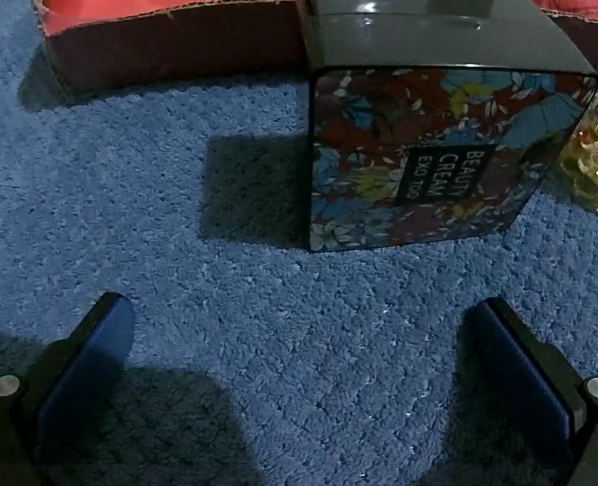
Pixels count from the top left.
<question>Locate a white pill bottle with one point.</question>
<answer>There isn't a white pill bottle in this view.</answer>
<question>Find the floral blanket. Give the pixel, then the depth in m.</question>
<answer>I can't spot any floral blanket.</answer>
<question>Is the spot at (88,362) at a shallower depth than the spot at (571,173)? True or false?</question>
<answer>true</answer>
